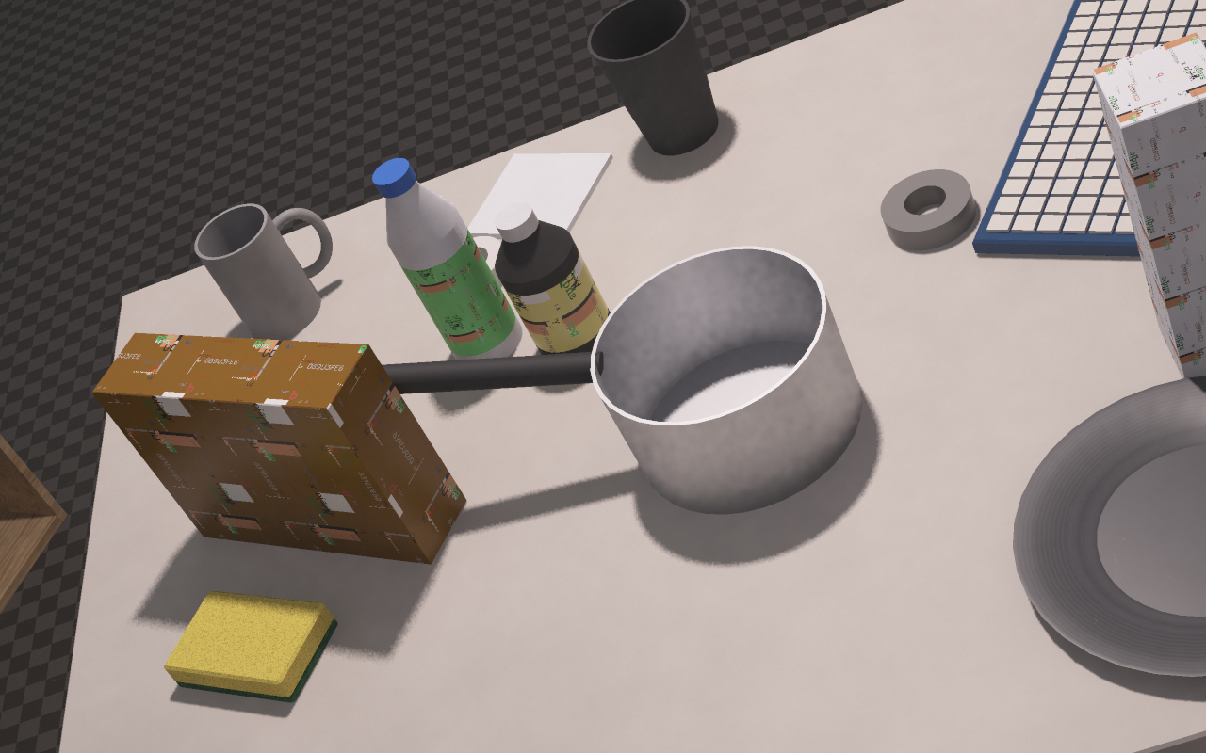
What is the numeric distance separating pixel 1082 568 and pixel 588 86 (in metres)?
1.907

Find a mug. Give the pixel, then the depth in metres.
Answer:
[263,268], 1.657 metres

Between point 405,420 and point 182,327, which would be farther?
point 182,327

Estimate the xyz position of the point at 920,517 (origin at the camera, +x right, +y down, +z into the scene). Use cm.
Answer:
(20.8, 9.2, 130.2)

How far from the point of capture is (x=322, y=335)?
1687mm

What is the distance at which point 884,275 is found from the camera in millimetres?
1479

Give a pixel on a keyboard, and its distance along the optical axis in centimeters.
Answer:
[1070,139], 148.7 centimeters

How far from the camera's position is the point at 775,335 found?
1463 mm

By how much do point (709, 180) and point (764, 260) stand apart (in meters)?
0.247

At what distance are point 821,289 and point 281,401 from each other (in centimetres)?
37.4

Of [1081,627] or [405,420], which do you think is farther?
[405,420]

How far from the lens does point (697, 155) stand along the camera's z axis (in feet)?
5.475

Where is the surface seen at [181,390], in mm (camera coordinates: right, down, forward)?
(-298, 10, 1410)

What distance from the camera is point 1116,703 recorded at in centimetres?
115.0

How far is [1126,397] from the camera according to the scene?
4.231 feet

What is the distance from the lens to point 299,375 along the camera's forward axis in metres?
1.371

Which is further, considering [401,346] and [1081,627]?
[401,346]

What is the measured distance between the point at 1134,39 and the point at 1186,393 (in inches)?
15.07

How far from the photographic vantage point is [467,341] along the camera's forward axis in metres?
1.557
